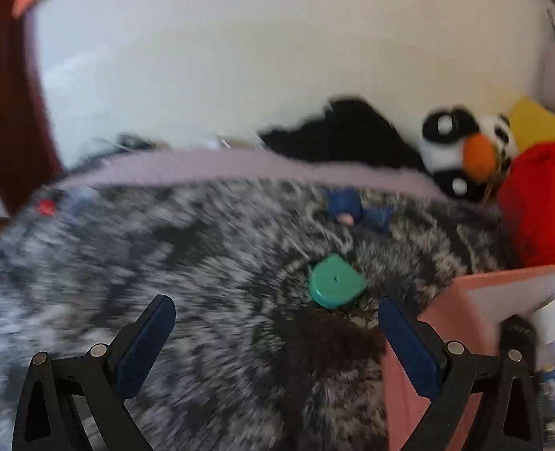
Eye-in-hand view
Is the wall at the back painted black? No, the wall at the back is pale.
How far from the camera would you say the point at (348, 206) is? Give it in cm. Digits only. 34.3
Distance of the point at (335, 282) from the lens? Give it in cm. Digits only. 26.6
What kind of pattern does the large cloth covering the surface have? Dark and light mottled pattern
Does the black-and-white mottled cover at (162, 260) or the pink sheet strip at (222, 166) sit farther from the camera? pink sheet strip
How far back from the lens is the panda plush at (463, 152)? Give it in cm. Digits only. 38.8
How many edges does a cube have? A cube has twelve edges.
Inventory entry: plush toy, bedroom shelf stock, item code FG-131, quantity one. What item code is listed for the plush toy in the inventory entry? The item code listed is FG-131.
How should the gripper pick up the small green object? Grip its sides gently
